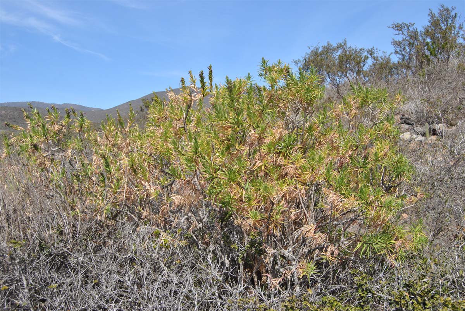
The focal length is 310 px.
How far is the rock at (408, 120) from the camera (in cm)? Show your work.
Edge pixels: (399, 119), (414, 121)
Physical span ≈ 36.7 cm
Span in pixels = √((414 − 399)² + (121 − 119)²) = 15 px
Depth = focal length × physical span / span in pixels = 310 × 36.7 / 15 = 758.5 cm
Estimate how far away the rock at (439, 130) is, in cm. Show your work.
Edge pixels: (430, 128), (446, 128)
Physical span ≈ 34.6 cm
Span in pixels = 446 − 430 = 16 px
Depth = focal length × physical span / span in pixels = 310 × 34.6 / 16 = 670.4 cm
